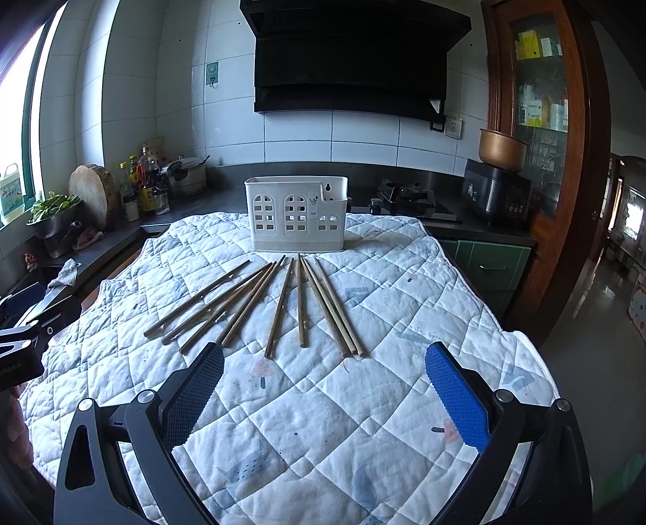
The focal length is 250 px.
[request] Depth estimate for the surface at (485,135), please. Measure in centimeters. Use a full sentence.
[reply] The surface at (485,135) has a depth from the camera of 72 cm.
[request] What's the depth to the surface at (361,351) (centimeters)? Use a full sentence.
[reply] Measured from the camera, the surface at (361,351) is 28 cm away.
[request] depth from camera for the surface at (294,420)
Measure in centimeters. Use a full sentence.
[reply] In this image, the depth of the surface at (294,420) is roughly 20 cm.
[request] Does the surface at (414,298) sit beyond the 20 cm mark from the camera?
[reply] yes
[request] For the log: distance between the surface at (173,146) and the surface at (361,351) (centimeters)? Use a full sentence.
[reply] The direct distance between the surface at (173,146) and the surface at (361,351) works out to 141 cm.
